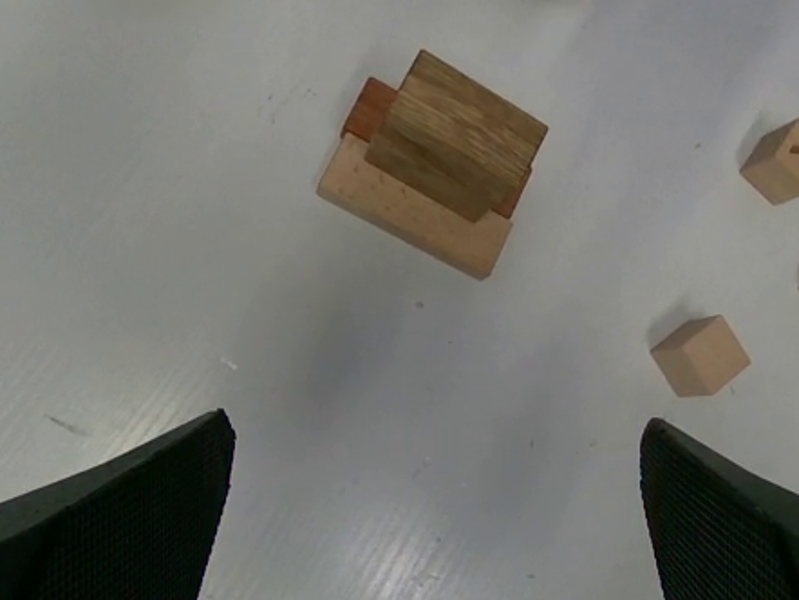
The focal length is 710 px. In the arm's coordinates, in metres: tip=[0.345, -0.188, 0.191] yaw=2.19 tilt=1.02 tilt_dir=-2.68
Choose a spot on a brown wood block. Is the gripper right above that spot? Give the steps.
Brown wood block: pixel (357, 187)
Going straight down, the gripper lands at: (346, 428)
Error right in the picture: about 0.000 m
Error up in the picture: about 0.110 m
Picture right, in the arm's axes = (cos(yaw), sin(yaw)) = (cos(2.19), sin(2.19)) = (-0.580, 0.814)
Picture up, in the arm's axes = (-sin(yaw), cos(yaw)) = (-0.814, -0.580)
Move = error right * picture right + error up * picture up = 0.000 * (-0.580, 0.814) + 0.110 * (-0.814, -0.580) = (-0.090, -0.064) m
New position = tip + move = (0.345, -0.188) + (-0.090, -0.064) = (0.255, -0.252) m
Length of the move = sqrt((-0.090)^2 + (-0.064)^2) = 0.110 m
Lined up (within 0.02 m)? 0.110 >= 0.02, so no
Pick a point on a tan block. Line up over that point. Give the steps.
Tan block: pixel (702, 355)
Going straight down, the gripper lands at: (346, 428)
Error right in the picture: about 0.171 m
Error up in the picture: about 0.038 m
Picture right, in the arm's axes = (cos(yaw), sin(yaw)) = (cos(2.19), sin(2.19)) = (-0.580, 0.814)
Picture up, in the arm's axes = (-sin(yaw), cos(yaw)) = (-0.814, -0.580)
Move = error right * picture right + error up * picture up = 0.171 * (-0.580, 0.814) + 0.038 * (-0.814, -0.580) = (-0.130, 0.117) m
New position = tip + move = (0.345, -0.188) + (-0.130, 0.117) = (0.215, -0.071) m
Length of the move = sqrt((-0.130)^2 + 0.117^2) = 0.175 m
Lined up already (within 0.02 m)? 0.175 >= 0.02, so no
